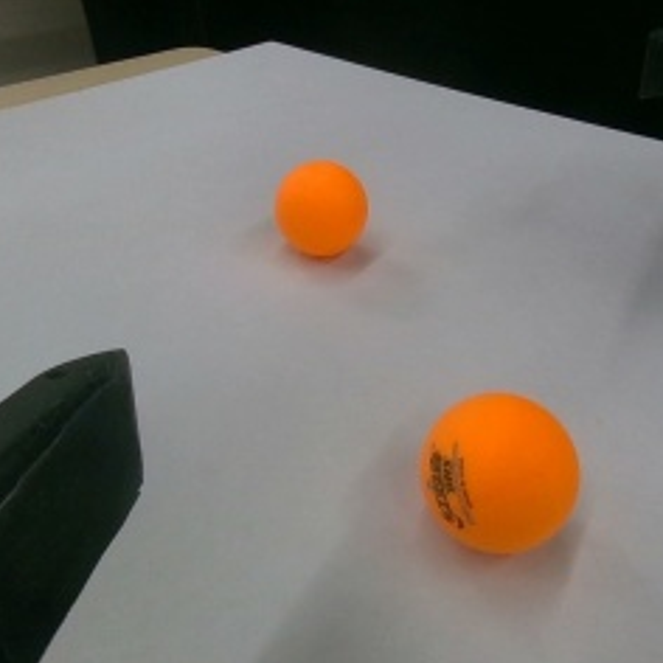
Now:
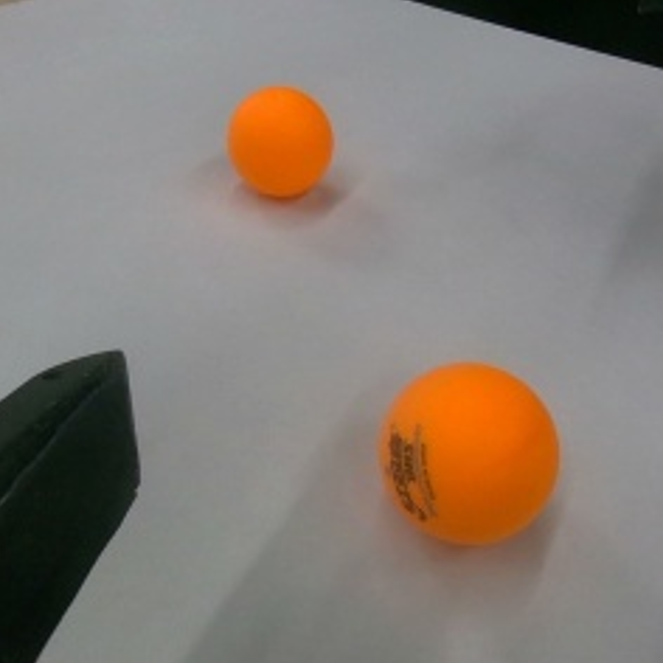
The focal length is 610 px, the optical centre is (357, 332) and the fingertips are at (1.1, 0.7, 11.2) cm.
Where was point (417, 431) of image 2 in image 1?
[454, 448]
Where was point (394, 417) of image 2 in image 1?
[433, 438]
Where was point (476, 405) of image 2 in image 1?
[506, 426]
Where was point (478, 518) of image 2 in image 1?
[511, 524]
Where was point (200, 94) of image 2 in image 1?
[245, 167]
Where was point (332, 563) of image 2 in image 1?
[378, 570]
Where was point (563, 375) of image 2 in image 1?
[583, 410]
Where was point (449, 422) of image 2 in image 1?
[482, 439]
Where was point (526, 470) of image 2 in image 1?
[552, 483]
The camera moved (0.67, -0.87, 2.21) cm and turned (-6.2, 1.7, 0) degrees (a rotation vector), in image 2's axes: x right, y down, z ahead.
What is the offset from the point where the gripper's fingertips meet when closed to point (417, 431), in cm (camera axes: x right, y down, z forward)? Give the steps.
In image 1: (454, 448)
Lens distortion: small
With the camera's turn undone = (454, 448) rotated by (6.2, -1.7, 0) degrees = (434, 380)
Shift in y = 380 - 431 = -51 px
Pixels from centre = 380 - 332 = 48 px
Depth = (focal length · move down - pixels from centre · move ahead) / shift = (610 · (-0.87) - 48 · 2.21) / (-51) = (-530.7 - 106.08) / (-51) = -636.78 / (-51) = 12.5 cm
Right of the camera = (x - centre x) · depth / focal length = (417 - 357) · 12.5 / 610 = 1.2 cm
Down from the camera = (y - centre y) · depth / focal length = (431 - 332) · 12.5 / 610 = 2.0 cm
From the fingertips = (right, down, depth) - fingertips = (1.2, 2.0, 12.5) - (1.1, 0.7, 11.2) = (0.1, 1.3, 1.3) cm
Would the fingertips close on that exact spot? maybe
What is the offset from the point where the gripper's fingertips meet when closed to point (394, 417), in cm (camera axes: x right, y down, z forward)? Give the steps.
In image 1: (433, 438)
Lens distortion: small
With the camera's turn undone = (433, 438) rotated by (6.2, -1.7, 0) degrees = (414, 371)
Shift in y = 371 - 417 = -46 px
Pixels from centre = 371 - 332 = 39 px
Depth = (focal length · move down - pixels from centre · move ahead) / shift = (610 · (-0.87) - 39 · 2.21) / (-46) = (-530.7 - 86.19) / (-46) = -616.89 / (-46) = 13.4 cm
Right of the camera = (x - centre x) · depth / focal length = (394 - 357) · 13.4 / 610 = 0.8 cm
Down from the camera = (y - centre y) · depth / focal length = (417 - 332) · 13.4 / 610 = 1.9 cm
From the fingertips = (right, down, depth) - fingertips = (0.8, 1.9, 13.4) - (1.1, 0.7, 11.2) = (-0.3, 1.2, 2.2) cm
Would the fingertips close on that exact spot? no
